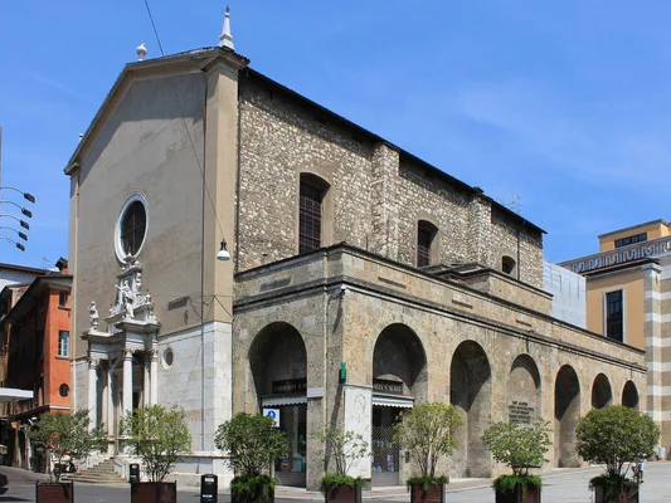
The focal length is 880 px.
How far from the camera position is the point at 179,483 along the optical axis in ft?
93.4

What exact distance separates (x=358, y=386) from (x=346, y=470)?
2.46m

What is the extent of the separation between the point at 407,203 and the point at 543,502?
17909 mm

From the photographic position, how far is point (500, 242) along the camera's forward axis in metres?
44.7

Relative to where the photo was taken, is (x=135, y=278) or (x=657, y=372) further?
(x=657, y=372)

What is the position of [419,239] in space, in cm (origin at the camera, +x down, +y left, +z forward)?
(-53, -375, 3920)

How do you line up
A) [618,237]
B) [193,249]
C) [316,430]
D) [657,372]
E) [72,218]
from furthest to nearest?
[618,237] > [657,372] > [72,218] > [193,249] > [316,430]

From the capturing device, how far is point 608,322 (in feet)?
185

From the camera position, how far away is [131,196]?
35.4 metres

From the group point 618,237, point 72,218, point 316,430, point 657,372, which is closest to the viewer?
point 316,430

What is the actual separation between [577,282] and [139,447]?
42.4 metres

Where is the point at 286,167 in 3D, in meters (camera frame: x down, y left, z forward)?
(-3.08, 1.81, 32.42)

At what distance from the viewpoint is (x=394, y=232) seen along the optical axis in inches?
1411

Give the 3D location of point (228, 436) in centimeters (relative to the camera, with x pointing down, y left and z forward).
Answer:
(416, 239, 1969)

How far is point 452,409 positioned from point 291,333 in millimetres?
7726

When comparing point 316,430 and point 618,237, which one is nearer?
point 316,430

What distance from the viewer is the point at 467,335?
3049cm

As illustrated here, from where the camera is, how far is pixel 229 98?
3034cm

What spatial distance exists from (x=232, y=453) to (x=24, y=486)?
16316 millimetres

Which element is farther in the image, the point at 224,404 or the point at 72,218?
the point at 72,218

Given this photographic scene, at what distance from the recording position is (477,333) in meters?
31.1

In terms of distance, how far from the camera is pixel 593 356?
39.4 meters

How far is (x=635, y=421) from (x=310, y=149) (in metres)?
17.1
